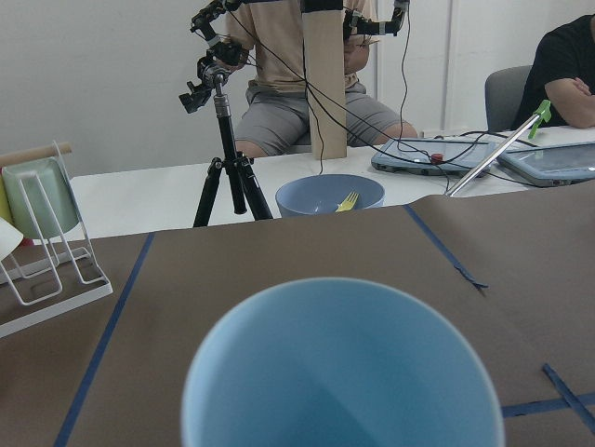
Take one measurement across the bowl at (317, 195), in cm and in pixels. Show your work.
Actual size ≈ 19.7 cm
Edge pixels: (276, 200), (382, 186)
Size in the image = √((382 - 276)² + (200 - 186)²) = 107 px
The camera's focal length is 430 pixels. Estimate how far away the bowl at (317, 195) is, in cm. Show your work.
Depth = focal length × actual size / size in the image = 430 × 19.7 / 107 = 79.2 cm
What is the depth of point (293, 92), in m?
1.564
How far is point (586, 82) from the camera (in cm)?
142.6
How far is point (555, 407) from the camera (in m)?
0.335
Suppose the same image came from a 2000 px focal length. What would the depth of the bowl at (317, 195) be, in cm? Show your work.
Depth = focal length × actual size / size in the image = 2000 × 19.7 / 107 = 368.2 cm
